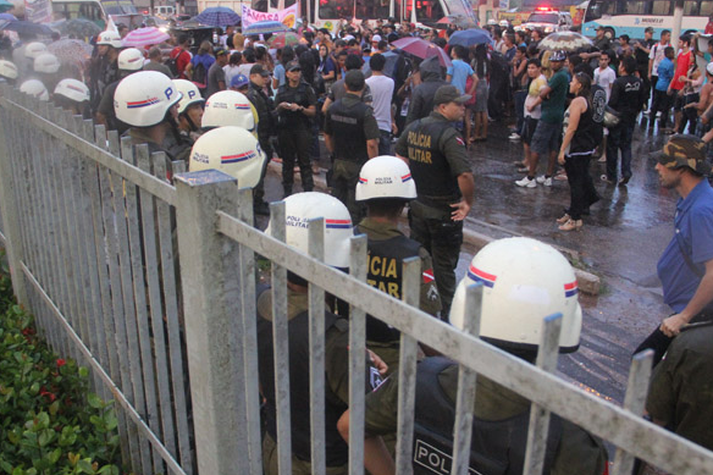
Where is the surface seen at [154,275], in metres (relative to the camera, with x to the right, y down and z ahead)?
(-0.62, 0.12, 2.06)

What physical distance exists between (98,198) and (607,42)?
15.4 meters

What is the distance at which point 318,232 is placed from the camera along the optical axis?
52.7 inches

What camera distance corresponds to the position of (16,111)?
3172mm

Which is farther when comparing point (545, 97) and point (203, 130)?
point (545, 97)

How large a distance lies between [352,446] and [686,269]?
3178 millimetres

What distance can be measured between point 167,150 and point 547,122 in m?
5.83

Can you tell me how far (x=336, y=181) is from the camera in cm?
716

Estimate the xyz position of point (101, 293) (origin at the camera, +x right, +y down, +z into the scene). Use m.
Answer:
(-0.97, 0.21, 2.56)

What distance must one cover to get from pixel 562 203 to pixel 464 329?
855 cm

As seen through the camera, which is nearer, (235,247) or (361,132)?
(235,247)

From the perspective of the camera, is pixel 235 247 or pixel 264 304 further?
pixel 264 304

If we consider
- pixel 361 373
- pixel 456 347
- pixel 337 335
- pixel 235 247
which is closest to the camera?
pixel 456 347

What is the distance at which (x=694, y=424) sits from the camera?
2558 millimetres

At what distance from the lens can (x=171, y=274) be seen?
200 centimetres

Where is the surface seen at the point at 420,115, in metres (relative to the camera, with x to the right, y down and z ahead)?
(0.77, -1.48, 8.27)

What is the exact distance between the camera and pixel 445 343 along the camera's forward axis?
109cm

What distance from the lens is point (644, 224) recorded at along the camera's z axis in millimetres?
8395

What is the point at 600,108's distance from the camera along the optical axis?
27.3 ft

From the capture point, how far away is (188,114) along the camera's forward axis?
6132 millimetres

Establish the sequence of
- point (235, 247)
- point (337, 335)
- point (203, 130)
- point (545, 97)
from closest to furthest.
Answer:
point (235, 247) < point (337, 335) < point (203, 130) < point (545, 97)

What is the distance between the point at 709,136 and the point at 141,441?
763 cm

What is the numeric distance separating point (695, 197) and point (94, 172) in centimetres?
321
